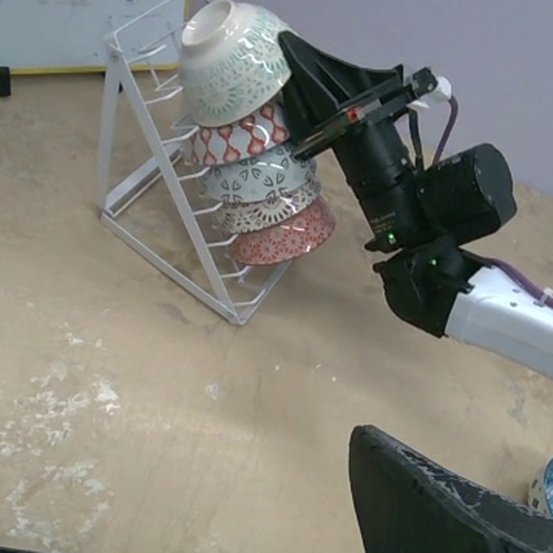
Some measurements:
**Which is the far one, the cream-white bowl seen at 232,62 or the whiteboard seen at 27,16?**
whiteboard

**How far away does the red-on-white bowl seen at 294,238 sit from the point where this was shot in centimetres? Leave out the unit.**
58.5

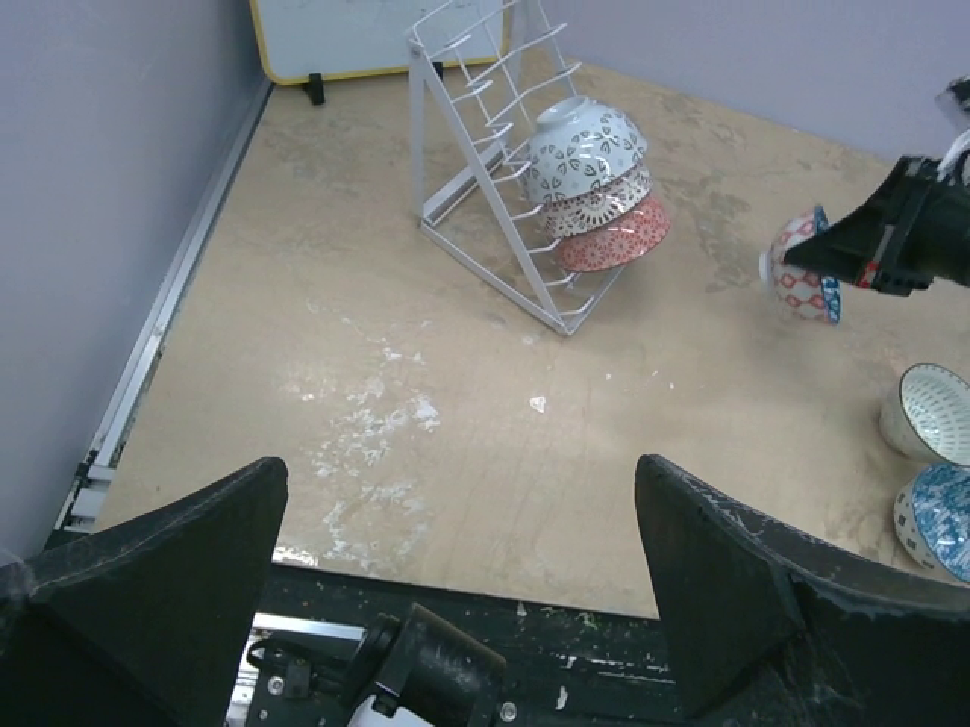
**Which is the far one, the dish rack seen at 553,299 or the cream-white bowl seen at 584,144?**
dish rack

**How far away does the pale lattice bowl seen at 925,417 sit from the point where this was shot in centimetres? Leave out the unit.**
65.2

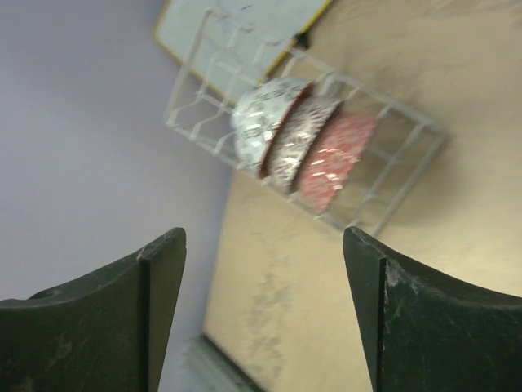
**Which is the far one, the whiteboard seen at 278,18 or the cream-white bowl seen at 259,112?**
whiteboard

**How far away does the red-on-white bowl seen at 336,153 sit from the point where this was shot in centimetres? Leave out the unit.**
28.6

